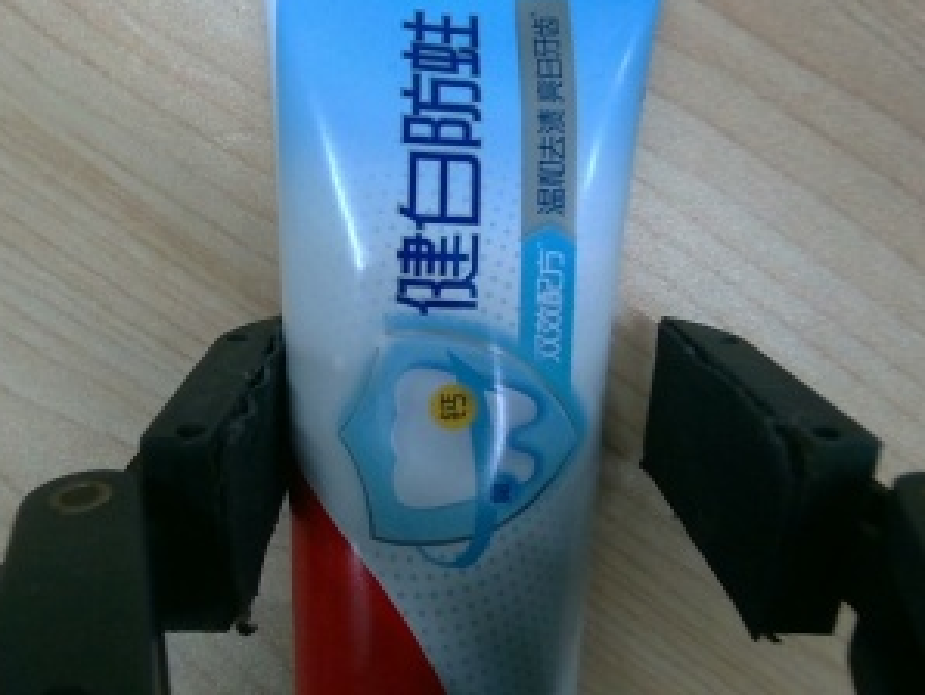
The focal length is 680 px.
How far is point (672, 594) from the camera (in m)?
0.113
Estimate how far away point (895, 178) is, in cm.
10.5
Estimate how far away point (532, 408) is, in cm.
8.5
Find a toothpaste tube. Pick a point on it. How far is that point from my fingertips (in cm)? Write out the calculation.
Where the fingertips would meet: pixel (468, 361), depth ≈ 11.2 cm
Toothpaste tube: pixel (457, 60), depth ≈ 8.9 cm
Forward = object depth − fingertip depth = 8.9 − 11.2 = -2.3 cm
Right of the fingertips ≈ -0.3 cm
Down from the fingertips ≈ -4.1 cm
Straight-line distance = √(forward² + right² + down²) = √((-2.3)² + (-0.3)² + (-4.1)²) = 4.7 cm
